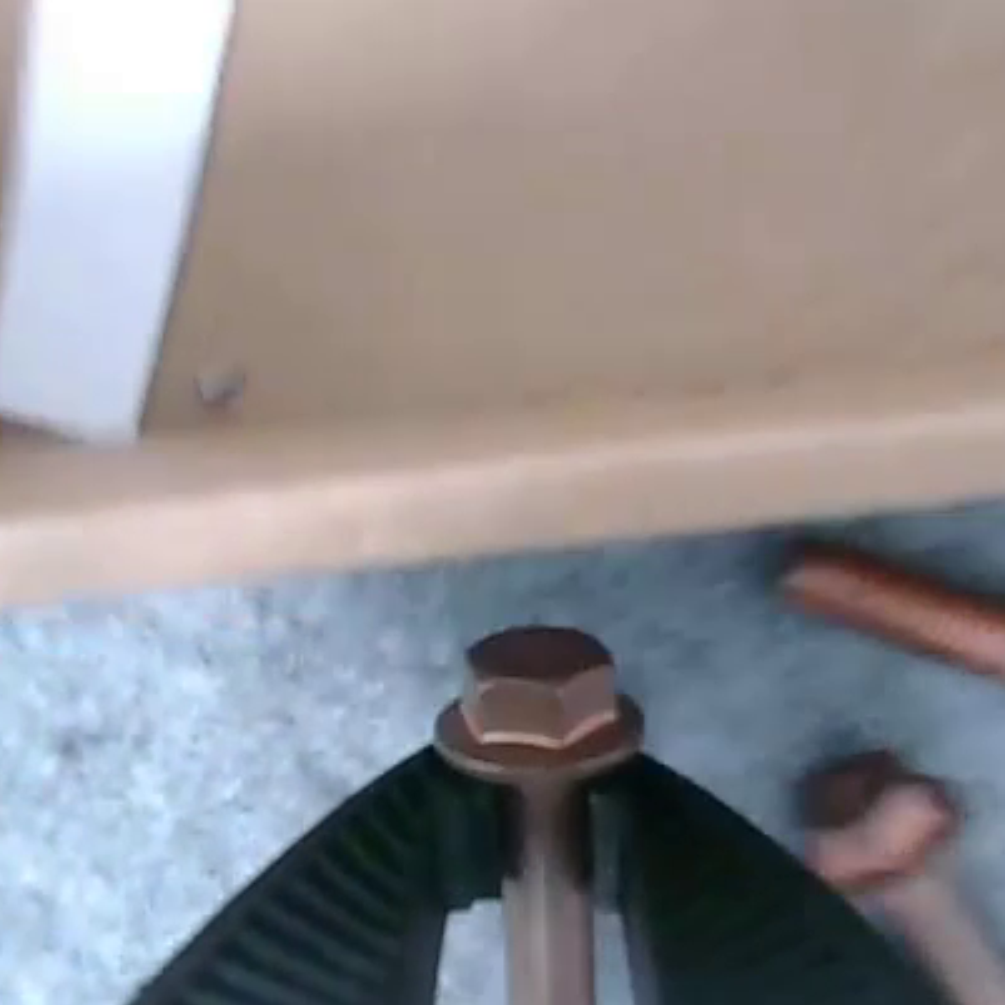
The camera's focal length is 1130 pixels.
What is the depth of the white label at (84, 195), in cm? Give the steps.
Real size ≈ 2.1 cm
Edge pixels: (3, 183), (191, 212)
Size in the image = √((191 - 3)² + (212 - 183)²) = 190 px
Distance from the camera = focal length × real size / size in the image = 1130 × 2.1 / 190 = 12.5 cm
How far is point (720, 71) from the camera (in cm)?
12.2
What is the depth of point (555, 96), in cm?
12.2
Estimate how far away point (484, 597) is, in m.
0.136
